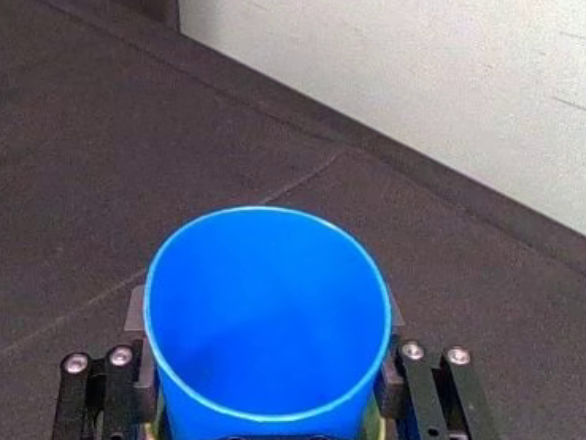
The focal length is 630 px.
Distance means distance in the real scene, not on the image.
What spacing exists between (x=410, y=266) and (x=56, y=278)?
7.57 inches

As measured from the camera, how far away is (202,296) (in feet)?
0.599

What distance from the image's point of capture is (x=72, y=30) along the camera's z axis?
0.569 metres

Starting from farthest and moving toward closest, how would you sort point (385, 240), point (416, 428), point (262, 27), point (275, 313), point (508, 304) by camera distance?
point (262, 27)
point (385, 240)
point (508, 304)
point (275, 313)
point (416, 428)

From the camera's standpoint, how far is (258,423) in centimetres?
13.8

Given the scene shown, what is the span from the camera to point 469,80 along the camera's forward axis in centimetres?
69.8

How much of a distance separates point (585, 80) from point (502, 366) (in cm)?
40.3

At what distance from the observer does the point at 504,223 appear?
1.293 ft

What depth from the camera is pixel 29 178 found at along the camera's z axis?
15.21 inches

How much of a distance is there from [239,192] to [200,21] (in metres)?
0.674

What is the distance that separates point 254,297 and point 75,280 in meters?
0.170

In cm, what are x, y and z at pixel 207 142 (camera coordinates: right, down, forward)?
(-6.1, -5.5, 43.7)

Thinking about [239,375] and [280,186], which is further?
[280,186]

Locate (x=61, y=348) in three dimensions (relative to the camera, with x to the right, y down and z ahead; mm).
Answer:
(-109, 61, 289)

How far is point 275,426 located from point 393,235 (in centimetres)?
24.8

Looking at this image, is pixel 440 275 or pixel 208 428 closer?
pixel 208 428

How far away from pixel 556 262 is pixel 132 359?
284mm

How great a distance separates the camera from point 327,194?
402 mm

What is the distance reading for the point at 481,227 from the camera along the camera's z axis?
0.390 m

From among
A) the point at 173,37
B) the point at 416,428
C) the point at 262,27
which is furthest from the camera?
the point at 262,27

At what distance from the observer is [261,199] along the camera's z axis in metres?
0.392

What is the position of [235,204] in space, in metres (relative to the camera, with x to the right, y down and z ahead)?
(-0.036, -0.010, 0.386)

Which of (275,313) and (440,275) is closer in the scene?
(275,313)
